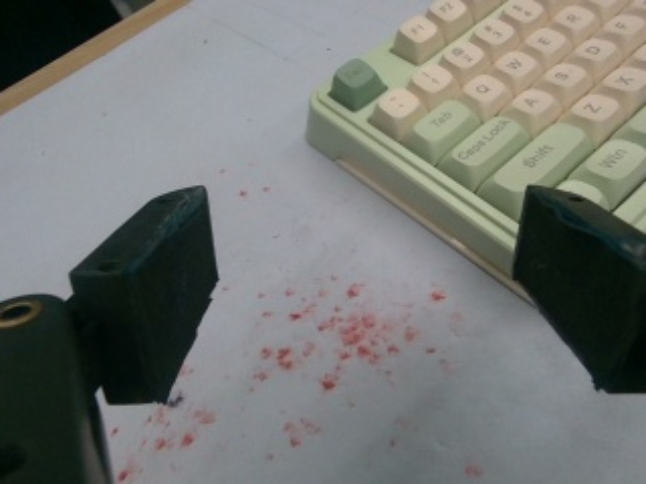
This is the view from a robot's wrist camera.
Input: How much more remote from the camera is the surface at (37,67) than the surface at (542,194)? Roughly is fine. Answer in a sentence.
Output: Measured from the camera, the surface at (37,67) sits behind the surface at (542,194) by 137 cm.
Input: Work out which of the surface at (110,386) and the surface at (336,158) is closer to the camera. Answer in a sentence.
Output: Measured from the camera, the closer of the surface at (110,386) and the surface at (336,158) is the surface at (110,386).
Input: what is distance of the surface at (382,265) to the camera
Roughly is fine. Answer in a sentence.
Output: The camera sees the surface at (382,265) at a depth of 17 cm.
Input: distance between the surface at (37,67) and the surface at (47,196)? Roughly is fine. Answer in a sentence.
Output: distance from the surface at (37,67) to the surface at (47,196) is roughly 153 cm
Input: Now find how far the surface at (110,386) is from the surface at (382,265). Roughly is fine. Answer in a sentence.
Output: The direct distance between the surface at (382,265) and the surface at (110,386) works out to 11 cm.
Input: The surface at (400,406) or the surface at (47,196): which one is nearer the camera? Answer in a sentence.
Output: Looking at the surface at (400,406) and the surface at (47,196), what sits nearer the lens is the surface at (400,406).
Input: The surface at (336,158) is how far from the surface at (400,406)? Roughly is fine. Answer in a sentence.
Output: From the surface at (400,406) to the surface at (336,158) it is 12 cm.
